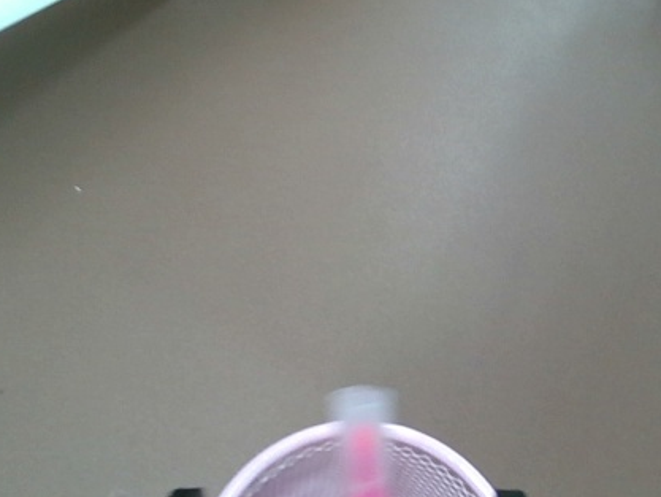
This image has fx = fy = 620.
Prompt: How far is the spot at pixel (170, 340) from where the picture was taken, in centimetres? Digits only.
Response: 30.2

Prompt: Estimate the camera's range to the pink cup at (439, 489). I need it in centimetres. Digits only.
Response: 18.8

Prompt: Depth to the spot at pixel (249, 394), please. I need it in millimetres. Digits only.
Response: 286

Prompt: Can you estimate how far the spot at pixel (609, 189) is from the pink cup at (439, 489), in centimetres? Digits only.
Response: 29.6

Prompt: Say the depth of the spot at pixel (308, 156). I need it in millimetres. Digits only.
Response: 398

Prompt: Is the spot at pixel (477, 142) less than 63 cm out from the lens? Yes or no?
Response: Yes.

